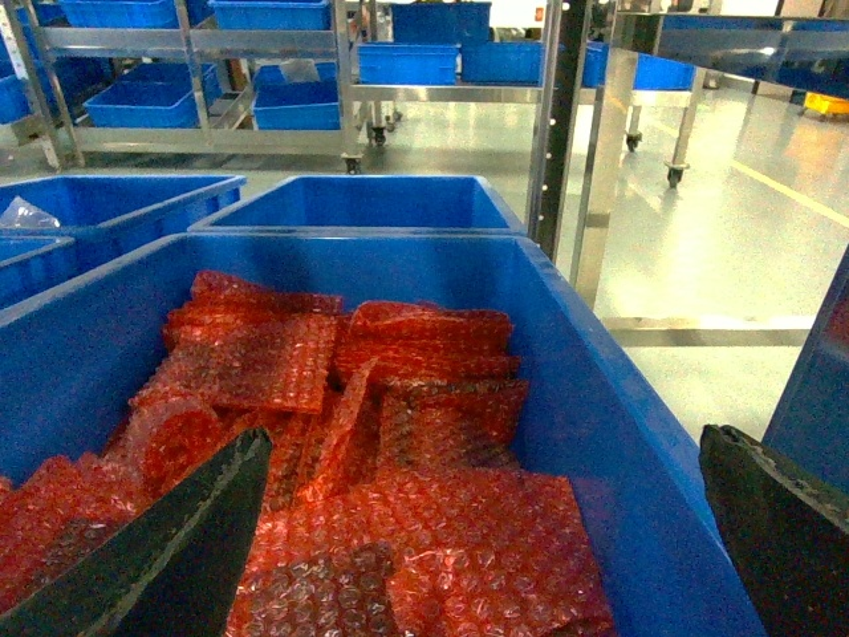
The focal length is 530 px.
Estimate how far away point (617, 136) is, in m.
0.733
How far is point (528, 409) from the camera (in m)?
0.418
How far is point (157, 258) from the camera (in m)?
0.449
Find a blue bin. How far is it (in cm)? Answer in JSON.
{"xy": [453, 211], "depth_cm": 96.9}
